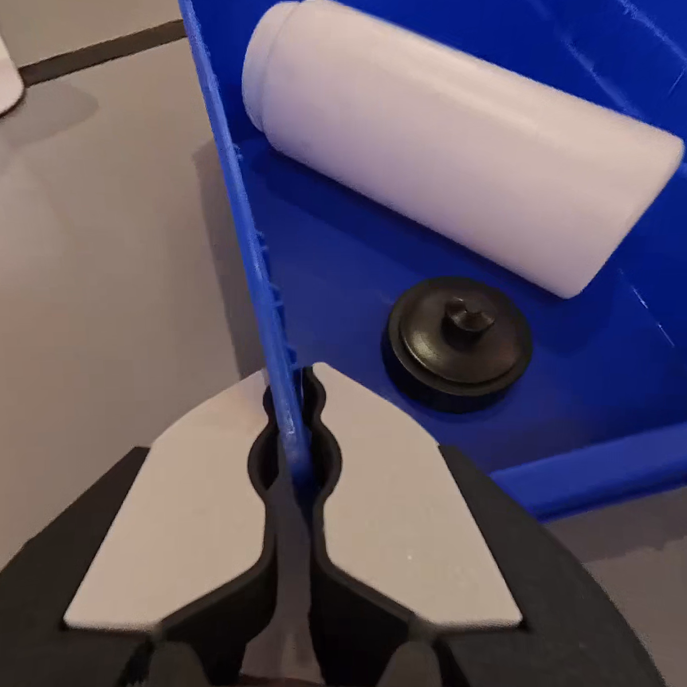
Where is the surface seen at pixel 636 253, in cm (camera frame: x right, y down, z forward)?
(14.2, -4.1, 25.4)

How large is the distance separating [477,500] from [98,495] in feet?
0.22

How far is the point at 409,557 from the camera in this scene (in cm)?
6.9

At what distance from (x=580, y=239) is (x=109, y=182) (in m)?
0.25

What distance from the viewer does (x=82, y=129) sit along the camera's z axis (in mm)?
305

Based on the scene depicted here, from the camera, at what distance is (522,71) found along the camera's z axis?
0.31m

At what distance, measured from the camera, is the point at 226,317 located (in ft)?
0.77

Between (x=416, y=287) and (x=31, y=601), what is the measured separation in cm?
19.4

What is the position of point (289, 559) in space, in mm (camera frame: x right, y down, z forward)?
(-23, 88, 173)

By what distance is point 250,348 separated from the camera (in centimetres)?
22.6

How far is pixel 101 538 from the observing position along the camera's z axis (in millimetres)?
67

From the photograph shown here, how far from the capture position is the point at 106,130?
0.31m

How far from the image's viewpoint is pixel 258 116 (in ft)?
0.85

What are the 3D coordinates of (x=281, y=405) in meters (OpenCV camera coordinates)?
(-0.016, 0.016, 0.108)

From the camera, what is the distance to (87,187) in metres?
0.28
